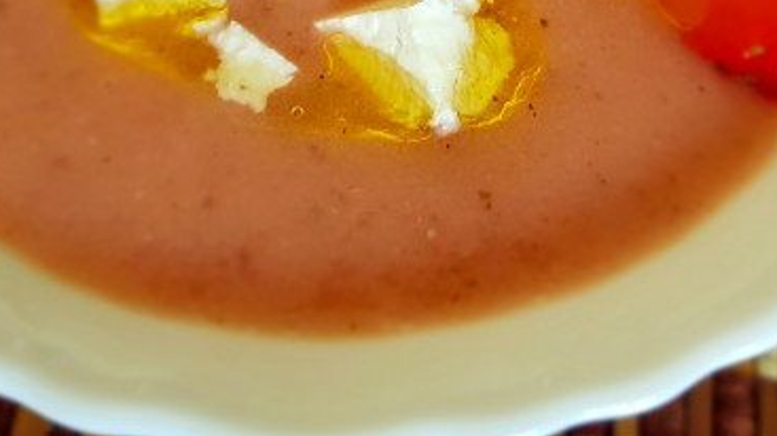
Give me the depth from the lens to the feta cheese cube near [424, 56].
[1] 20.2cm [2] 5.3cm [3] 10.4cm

[1] 20.2cm

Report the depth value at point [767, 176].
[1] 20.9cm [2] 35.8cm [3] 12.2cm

[1] 20.9cm

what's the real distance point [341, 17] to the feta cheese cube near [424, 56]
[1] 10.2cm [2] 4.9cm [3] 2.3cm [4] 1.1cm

[4] 1.1cm

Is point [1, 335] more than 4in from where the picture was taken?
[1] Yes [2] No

[1] Yes

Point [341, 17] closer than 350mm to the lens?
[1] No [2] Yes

[2] Yes

